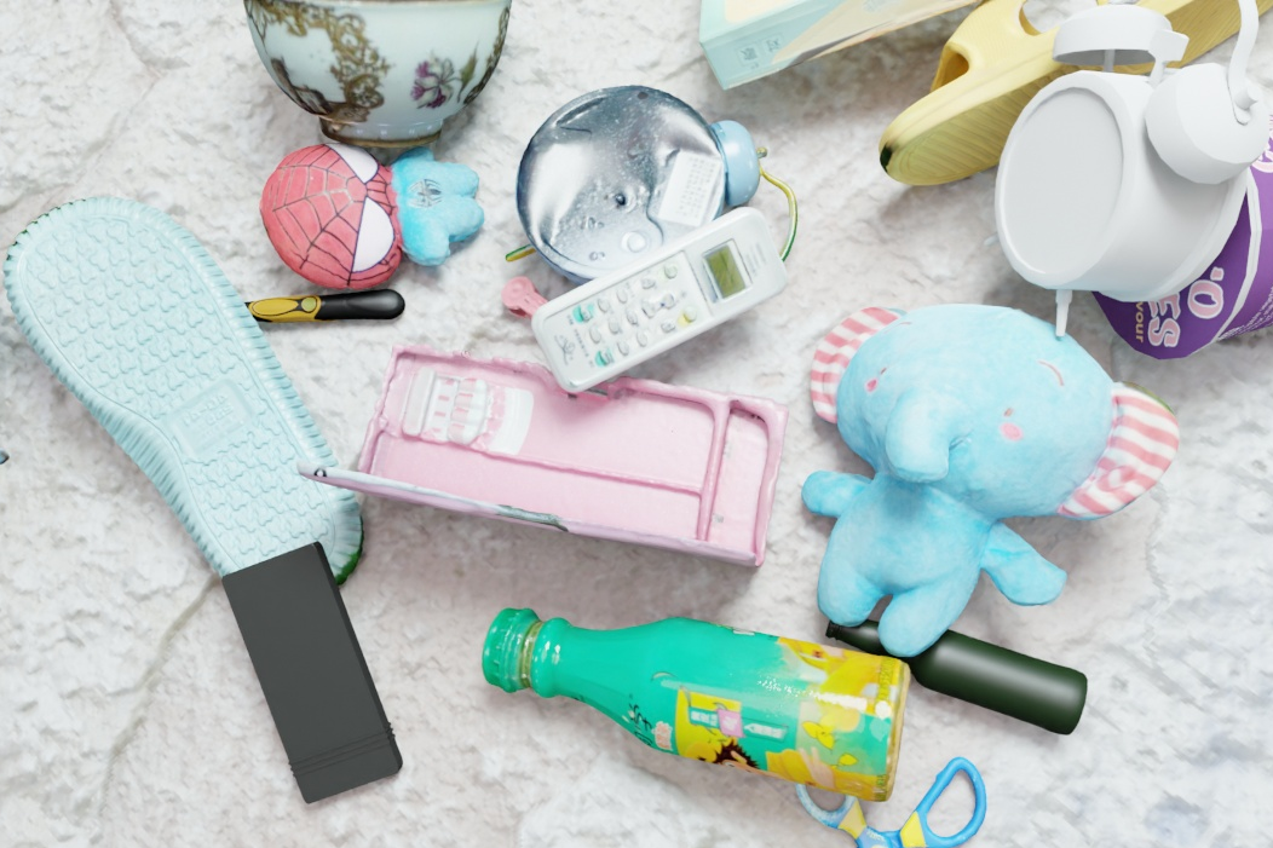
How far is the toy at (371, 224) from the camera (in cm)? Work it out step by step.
Edge pixels: (260, 213), (483, 213)
Real size across the line of sight ≈ 13.3 cm
Size in the image = 483 - 260 = 223 px
Focal length ≈ 1110 px
Depth = focal length * real size / size in the image = 1110 * 13.3 / 223 = 66.2 cm
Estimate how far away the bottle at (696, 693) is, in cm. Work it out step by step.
Edge pixels: (483, 645), (901, 734)
Real size across the line of sight ≈ 21.5 cm
Size in the image = sqrt((901 - 483)^2 + (734 - 645)^2) = 427 px
Depth = focal length * real size / size in the image = 1110 * 21.5 / 427 = 55.9 cm
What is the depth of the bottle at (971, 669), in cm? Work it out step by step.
Edge pixels: (829, 623), (1084, 707)
Real size across the line of sight ≈ 13.4 cm
Size in the image = sqrt((1084 - 829)^2 + (707 - 623)^2) = 268 px
Depth = focal length * real size / size in the image = 1110 * 13.4 / 268 = 55.5 cm
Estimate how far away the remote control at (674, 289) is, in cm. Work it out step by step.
Edge pixels: (545, 358), (774, 242)
Real size across the line of sight ≈ 13.5 cm
Size in the image = sqrt((774 - 545)^2 + (358 - 242)^2) = 257 px
Depth = focal length * real size / size in the image = 1110 * 13.5 / 257 = 58.3 cm
